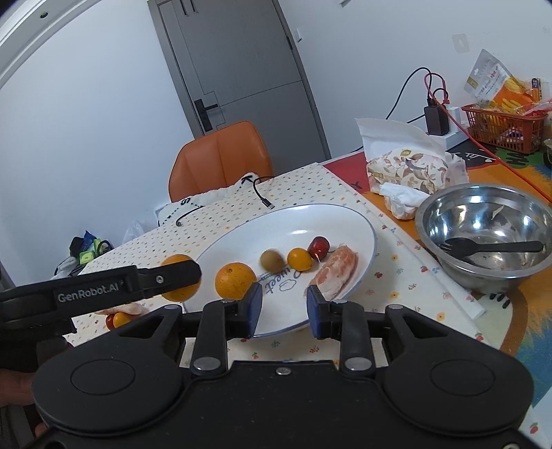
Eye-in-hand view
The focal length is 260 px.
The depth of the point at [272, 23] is 1.42 m.
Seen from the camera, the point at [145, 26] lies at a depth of 1.21 m.
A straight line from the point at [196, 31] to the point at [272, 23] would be 0.54 m long.
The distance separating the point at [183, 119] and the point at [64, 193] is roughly 1.18 m.
